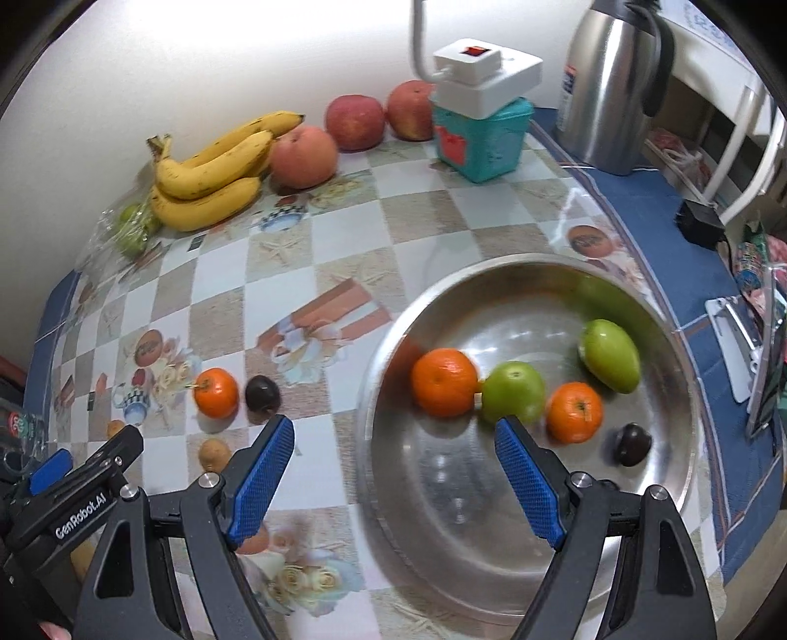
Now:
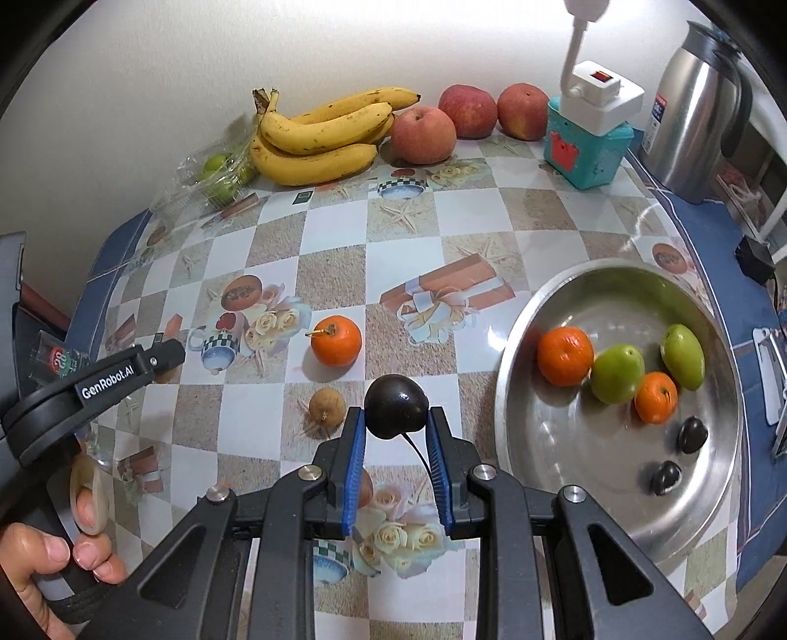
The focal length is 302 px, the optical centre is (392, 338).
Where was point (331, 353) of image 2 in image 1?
[208, 407]
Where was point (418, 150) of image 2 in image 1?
[297, 175]
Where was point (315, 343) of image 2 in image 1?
[196, 398]
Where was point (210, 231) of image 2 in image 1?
[125, 286]
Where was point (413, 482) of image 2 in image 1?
[303, 526]
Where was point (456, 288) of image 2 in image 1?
[328, 321]
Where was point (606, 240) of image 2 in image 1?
[505, 234]
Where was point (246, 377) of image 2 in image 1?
[157, 431]
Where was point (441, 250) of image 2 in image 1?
[314, 281]
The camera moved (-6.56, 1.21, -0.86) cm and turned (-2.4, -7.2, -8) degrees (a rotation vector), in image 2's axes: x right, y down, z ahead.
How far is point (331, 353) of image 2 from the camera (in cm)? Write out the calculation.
In image 1: (208, 407)
Lens distortion: too large to triangulate
Estimated depth ≈ 19.8 cm
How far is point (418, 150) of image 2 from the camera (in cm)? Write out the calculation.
In image 1: (297, 175)
Lens distortion: too large to triangulate
Estimated depth ≈ 26.6 cm
